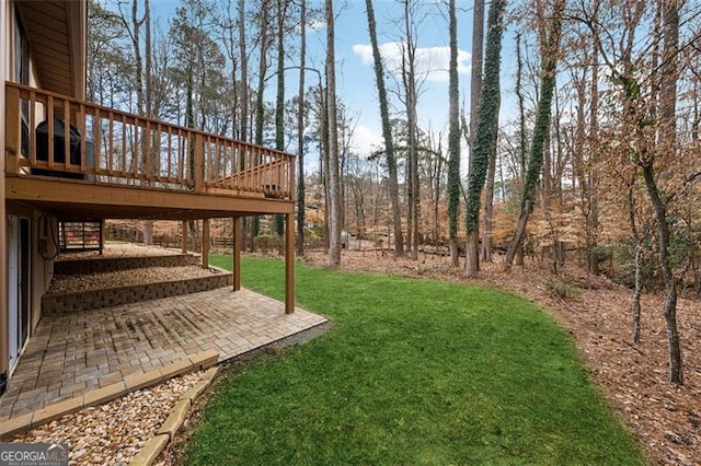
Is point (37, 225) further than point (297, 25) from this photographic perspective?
No

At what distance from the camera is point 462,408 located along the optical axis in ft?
8.54

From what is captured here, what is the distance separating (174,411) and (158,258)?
21.9 feet

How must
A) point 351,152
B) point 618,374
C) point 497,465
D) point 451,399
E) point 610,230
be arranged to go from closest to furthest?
point 497,465 → point 451,399 → point 618,374 → point 610,230 → point 351,152

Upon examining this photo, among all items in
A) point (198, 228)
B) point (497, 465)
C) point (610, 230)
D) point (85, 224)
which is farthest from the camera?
point (198, 228)

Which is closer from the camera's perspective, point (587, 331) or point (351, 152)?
point (587, 331)

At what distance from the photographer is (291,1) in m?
10.4

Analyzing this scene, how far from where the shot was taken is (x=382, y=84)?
1199cm

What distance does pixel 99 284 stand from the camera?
18.0 ft

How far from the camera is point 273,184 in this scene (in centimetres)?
468

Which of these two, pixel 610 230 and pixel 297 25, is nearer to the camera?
pixel 610 230

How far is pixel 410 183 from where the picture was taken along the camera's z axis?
12.0 meters

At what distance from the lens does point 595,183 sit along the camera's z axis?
6.63 metres

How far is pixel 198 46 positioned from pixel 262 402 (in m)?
16.7

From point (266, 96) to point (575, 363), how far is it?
1890cm

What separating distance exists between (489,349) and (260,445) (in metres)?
2.96

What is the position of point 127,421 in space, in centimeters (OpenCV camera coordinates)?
(-175, 149, 229)

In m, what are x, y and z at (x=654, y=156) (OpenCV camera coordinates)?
(2.98, -0.75, 2.86)

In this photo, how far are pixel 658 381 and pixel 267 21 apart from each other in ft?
49.2

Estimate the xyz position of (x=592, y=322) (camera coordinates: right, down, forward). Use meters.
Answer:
(4.25, 1.57, 5.13)

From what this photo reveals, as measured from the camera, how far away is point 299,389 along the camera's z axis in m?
2.82

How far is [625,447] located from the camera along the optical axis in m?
2.27

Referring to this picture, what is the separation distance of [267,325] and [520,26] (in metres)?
6.09
